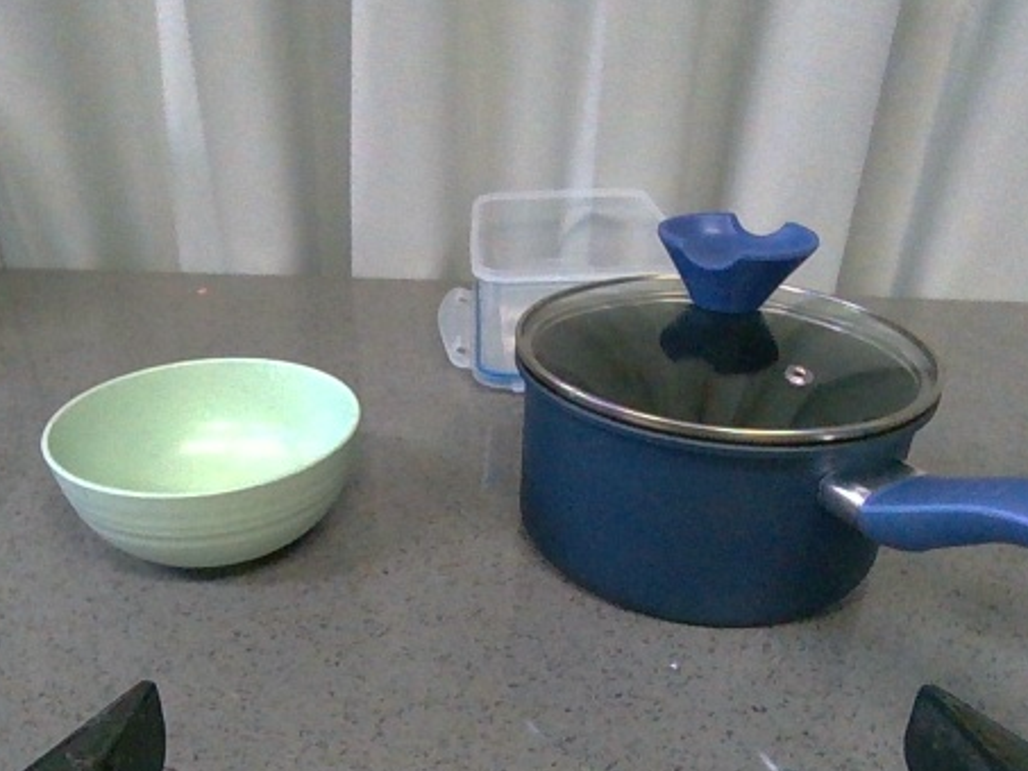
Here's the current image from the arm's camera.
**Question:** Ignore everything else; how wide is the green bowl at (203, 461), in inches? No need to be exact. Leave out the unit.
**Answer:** 5

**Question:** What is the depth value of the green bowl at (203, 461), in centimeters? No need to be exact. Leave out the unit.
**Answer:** 45

